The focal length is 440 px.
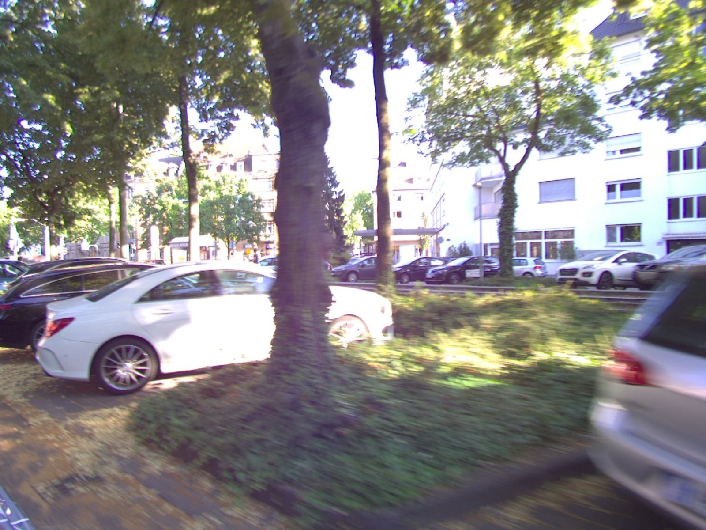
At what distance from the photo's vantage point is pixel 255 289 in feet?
17.6

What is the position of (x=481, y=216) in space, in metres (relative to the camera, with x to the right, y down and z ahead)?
(5.17, -1.91, 18.07)

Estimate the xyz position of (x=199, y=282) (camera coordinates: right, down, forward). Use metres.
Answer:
(-1.86, 0.20, 5.27)

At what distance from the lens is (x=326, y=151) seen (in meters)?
3.53

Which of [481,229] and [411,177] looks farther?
[411,177]

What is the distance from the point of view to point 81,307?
473 cm

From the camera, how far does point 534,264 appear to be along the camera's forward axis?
26246 mm

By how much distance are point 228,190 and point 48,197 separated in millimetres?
41601

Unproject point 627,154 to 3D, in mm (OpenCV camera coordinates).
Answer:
(17084, -6710, 28281)

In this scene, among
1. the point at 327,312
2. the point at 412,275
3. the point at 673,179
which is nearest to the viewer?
the point at 327,312

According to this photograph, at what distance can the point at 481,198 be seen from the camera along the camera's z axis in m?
18.1

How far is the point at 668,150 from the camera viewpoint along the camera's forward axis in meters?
27.3

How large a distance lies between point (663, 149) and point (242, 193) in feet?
165

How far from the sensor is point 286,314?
547 cm

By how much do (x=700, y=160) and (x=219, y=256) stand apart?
3059 cm

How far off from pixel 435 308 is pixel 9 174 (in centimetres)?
2332

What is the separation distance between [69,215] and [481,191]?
62.8 ft

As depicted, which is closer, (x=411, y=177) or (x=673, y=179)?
(x=673, y=179)

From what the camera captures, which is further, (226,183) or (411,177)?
(411,177)

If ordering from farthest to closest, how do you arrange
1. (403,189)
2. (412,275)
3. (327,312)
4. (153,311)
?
(403,189) > (412,275) > (327,312) > (153,311)

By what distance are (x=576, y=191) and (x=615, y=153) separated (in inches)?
121

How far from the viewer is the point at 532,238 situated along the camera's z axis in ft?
106

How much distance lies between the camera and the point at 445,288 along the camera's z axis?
8.35 metres
